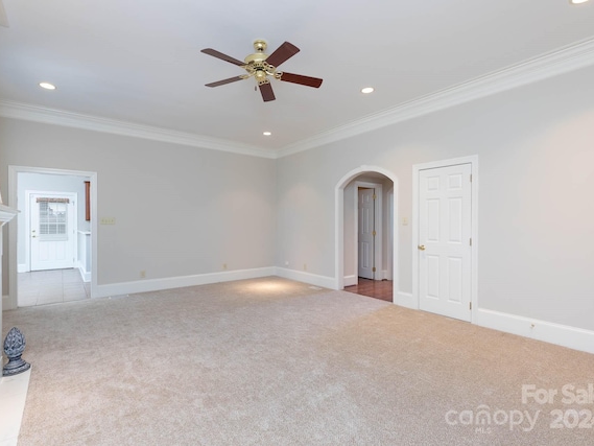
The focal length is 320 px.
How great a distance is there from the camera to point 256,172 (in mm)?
7093

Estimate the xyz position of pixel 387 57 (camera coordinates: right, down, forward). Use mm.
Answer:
(936, -1702, 3323)

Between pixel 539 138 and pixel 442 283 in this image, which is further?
pixel 442 283

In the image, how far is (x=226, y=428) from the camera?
198cm

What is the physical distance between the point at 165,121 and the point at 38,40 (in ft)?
7.88

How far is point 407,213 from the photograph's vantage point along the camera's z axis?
15.5 feet

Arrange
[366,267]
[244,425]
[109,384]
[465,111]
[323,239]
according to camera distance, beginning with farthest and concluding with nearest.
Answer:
[366,267], [323,239], [465,111], [109,384], [244,425]

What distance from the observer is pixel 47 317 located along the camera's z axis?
4248 mm

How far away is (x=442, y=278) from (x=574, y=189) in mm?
1753

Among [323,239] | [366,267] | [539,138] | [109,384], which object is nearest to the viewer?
[109,384]

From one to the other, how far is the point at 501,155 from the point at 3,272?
6.74m

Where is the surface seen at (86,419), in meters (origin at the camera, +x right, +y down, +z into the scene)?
(-1.36, 1.27, 2.07)

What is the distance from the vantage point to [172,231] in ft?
19.7

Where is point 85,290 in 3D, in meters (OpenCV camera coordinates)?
(-3.95, 1.26, 5.96)

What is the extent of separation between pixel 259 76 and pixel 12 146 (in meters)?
4.14

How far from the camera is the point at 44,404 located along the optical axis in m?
2.23

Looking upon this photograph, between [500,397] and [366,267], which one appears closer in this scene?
[500,397]

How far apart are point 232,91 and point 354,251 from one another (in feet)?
12.5

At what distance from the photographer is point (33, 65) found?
135 inches

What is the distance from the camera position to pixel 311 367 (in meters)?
2.80

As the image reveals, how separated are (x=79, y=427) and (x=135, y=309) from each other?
9.04 feet

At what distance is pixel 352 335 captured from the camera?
140 inches

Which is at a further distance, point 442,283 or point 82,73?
point 442,283
